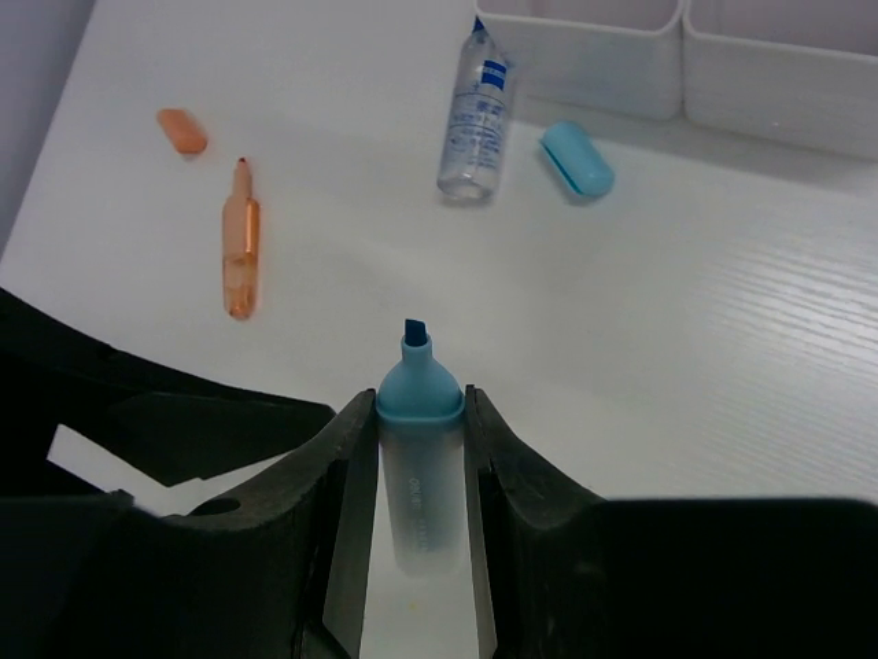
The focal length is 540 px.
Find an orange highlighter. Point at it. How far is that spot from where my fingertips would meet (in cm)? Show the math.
Where the fingertips would meet: at (422, 403), depth ≈ 14.9 cm
Orange highlighter: at (242, 209), depth ≈ 37.1 cm
Forward = object depth - fingertip depth = 37.1 - 14.9 = 22.2 cm
Right of the fingertips ≈ -13.2 cm
Down from the fingertips ≈ -10.4 cm
Distance = √(forward² + right² + down²) = √(22.2² + (-13.2)² + (-10.4)²) = 27.8 cm
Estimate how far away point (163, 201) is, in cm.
42.8
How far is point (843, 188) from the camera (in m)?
0.234
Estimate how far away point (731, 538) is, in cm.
3.2
